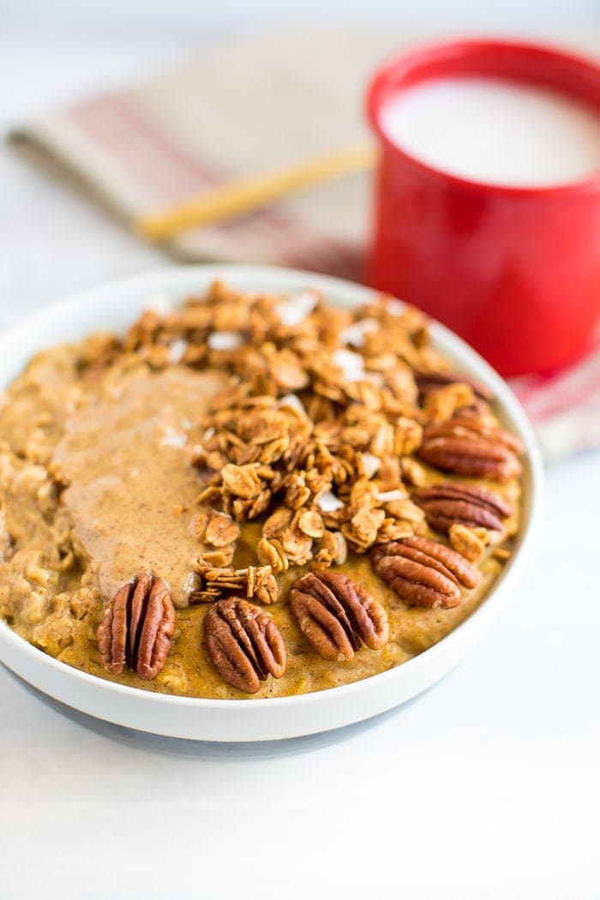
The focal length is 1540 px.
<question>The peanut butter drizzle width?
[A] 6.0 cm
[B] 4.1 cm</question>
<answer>B</answer>
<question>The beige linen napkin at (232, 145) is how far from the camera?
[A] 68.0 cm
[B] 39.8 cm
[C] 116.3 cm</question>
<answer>A</answer>
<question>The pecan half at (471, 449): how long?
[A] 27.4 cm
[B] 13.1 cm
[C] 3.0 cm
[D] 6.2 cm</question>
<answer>C</answer>
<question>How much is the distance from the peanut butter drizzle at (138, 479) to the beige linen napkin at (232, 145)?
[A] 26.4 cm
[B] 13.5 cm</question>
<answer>A</answer>
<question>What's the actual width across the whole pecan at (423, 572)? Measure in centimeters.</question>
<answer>1.9 cm.</answer>
